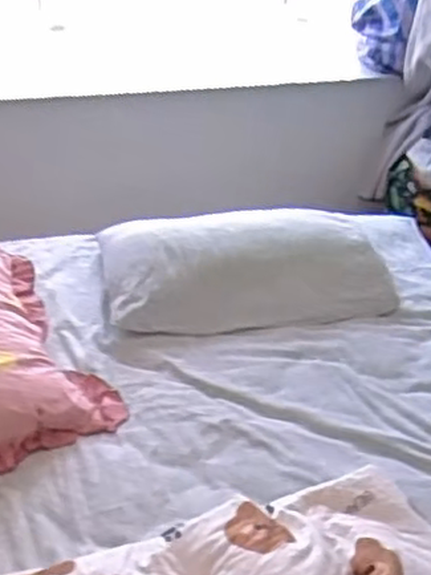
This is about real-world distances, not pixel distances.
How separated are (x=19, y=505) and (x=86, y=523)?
11.9 cm

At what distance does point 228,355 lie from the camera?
162.3 centimetres

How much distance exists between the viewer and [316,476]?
132.0 cm

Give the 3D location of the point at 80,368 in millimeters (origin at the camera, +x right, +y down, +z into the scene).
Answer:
(-283, 172, 1613)

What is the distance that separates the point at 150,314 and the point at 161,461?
394mm

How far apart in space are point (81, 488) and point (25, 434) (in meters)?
0.146

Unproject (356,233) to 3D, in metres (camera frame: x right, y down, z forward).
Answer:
(0.349, -0.131, 1.923)

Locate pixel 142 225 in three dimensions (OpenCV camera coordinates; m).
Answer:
(-0.179, -0.149, 1.941)

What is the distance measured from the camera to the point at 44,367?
4.888ft

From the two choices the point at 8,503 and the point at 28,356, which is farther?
the point at 28,356

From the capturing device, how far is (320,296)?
184.8 centimetres

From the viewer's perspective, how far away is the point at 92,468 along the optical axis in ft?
4.375

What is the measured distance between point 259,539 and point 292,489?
213mm

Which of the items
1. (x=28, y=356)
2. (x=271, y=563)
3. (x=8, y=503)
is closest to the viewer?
(x=271, y=563)

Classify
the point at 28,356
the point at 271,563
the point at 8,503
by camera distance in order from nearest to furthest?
the point at 271,563 → the point at 8,503 → the point at 28,356

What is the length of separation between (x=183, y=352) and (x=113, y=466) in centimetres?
34.1

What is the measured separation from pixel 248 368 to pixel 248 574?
1.942 ft

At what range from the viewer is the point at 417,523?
116.5 centimetres

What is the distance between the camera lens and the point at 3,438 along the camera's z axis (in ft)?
4.397

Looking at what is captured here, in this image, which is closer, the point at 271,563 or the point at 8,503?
the point at 271,563

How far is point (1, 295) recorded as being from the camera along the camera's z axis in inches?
66.41

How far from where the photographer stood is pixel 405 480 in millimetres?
1258
